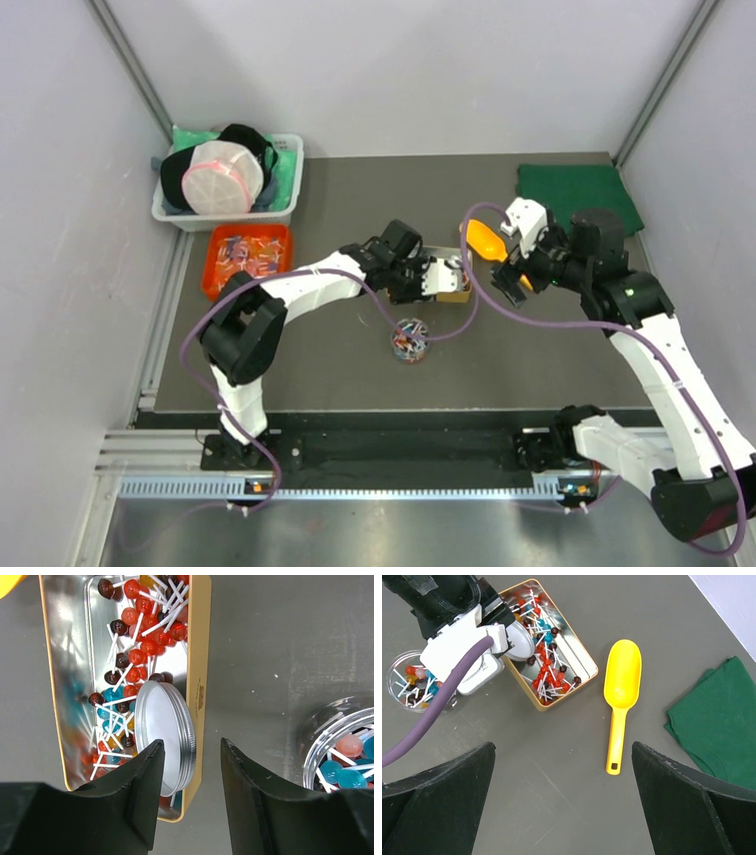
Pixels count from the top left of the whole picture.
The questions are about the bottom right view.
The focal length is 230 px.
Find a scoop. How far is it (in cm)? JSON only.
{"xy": [621, 685], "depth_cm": 39.1}
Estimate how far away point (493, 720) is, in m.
0.373
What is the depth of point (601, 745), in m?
0.410
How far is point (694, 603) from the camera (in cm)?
50.4
